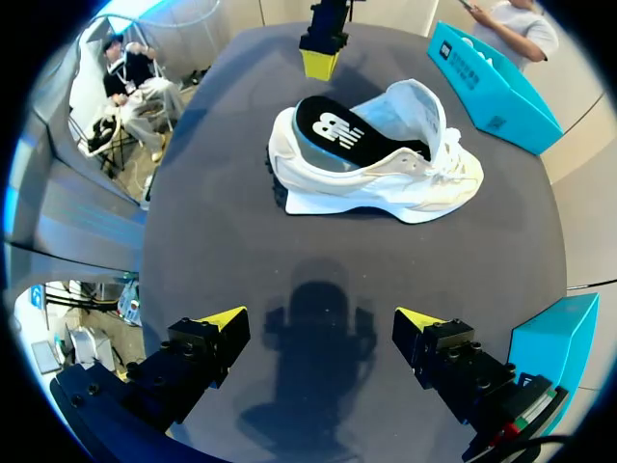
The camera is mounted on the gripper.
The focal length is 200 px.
1. Estimate the distance from the camera to the shoe @ x=386, y=169. Answer in millimeters. Just the number.
166
2. How far are the shoe @ x=386, y=169 and the black insole @ x=336, y=126 from each other, in millimeters? Just the number.
61
3. Now determine: the black insole @ x=336, y=126 or point x=281, y=202, which is farther from the camera?
point x=281, y=202
